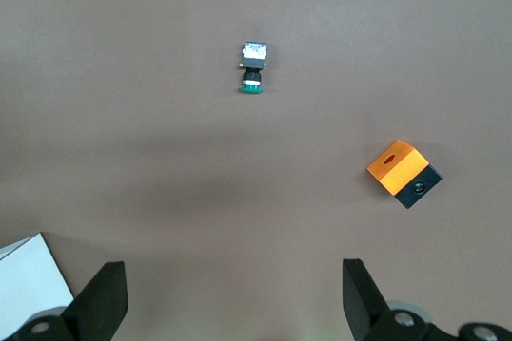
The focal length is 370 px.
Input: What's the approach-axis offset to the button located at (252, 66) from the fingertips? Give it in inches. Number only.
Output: 16.8
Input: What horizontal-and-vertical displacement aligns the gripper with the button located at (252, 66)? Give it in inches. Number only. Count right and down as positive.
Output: (0.2, -4.5)
